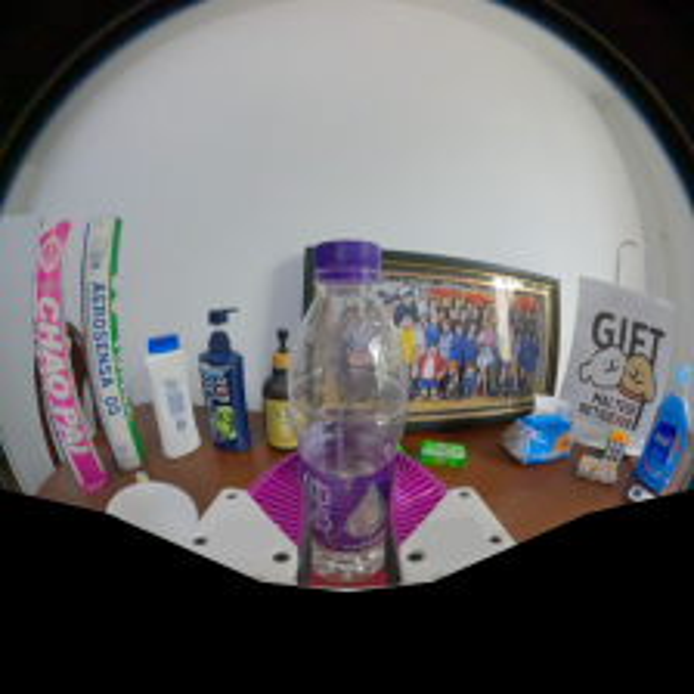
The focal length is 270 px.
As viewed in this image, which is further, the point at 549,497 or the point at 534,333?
the point at 534,333

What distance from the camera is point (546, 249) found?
54.6 cm

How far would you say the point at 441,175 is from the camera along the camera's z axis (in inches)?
19.59

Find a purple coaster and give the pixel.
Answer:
(289, 491)

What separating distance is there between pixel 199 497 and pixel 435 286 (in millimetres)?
540

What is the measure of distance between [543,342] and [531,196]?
0.40 meters

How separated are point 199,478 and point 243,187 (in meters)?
0.56

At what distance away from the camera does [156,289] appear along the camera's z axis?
0.50 meters

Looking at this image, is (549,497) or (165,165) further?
(165,165)

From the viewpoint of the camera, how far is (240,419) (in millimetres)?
402

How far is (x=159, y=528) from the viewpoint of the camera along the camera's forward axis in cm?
12.7

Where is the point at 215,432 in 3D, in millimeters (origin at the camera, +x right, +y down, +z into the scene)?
(-222, 144, 396)

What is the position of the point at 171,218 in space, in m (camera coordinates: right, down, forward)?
(-0.409, -0.294, 0.472)

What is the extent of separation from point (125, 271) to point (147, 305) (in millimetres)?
126

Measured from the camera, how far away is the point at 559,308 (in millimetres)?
505

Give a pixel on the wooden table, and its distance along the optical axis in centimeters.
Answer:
[497,487], 32.6 centimeters

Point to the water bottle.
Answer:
[351, 419]

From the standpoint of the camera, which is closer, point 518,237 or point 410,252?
point 410,252

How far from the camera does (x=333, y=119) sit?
45.2cm

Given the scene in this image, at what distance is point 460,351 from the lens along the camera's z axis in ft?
1.68
